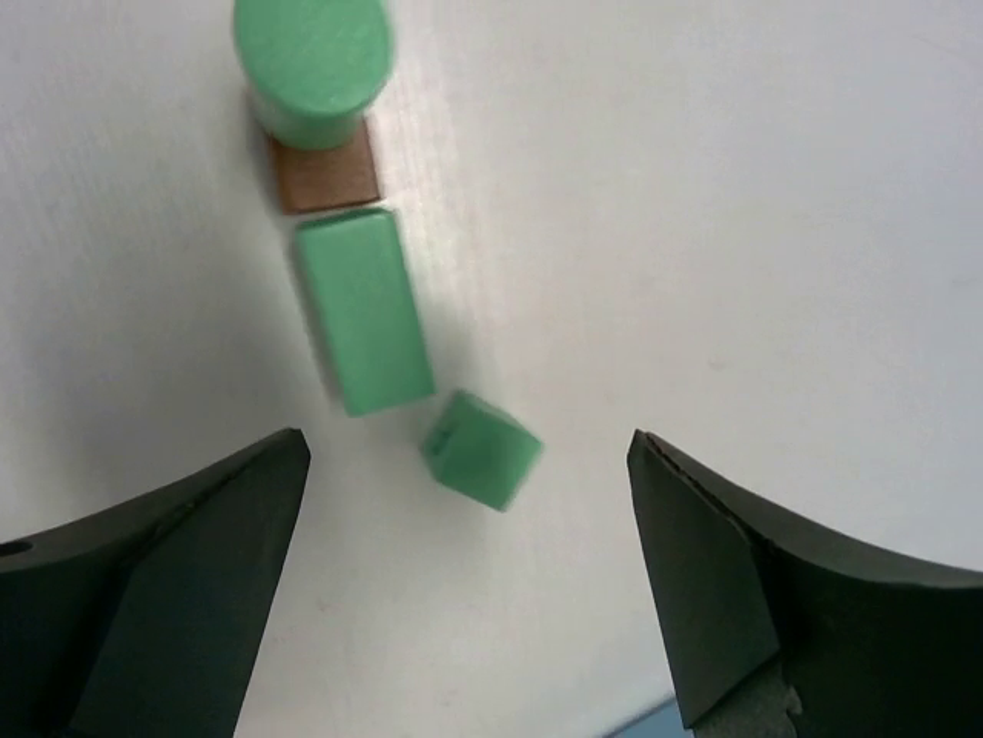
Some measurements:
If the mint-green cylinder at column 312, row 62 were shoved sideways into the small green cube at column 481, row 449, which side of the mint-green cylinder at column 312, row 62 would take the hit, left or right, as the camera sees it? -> right
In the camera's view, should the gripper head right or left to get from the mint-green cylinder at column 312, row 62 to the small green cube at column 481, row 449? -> right
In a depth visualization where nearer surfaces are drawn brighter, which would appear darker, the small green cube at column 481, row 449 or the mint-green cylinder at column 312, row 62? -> the small green cube
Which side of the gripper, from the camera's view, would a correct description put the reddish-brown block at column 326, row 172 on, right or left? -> left
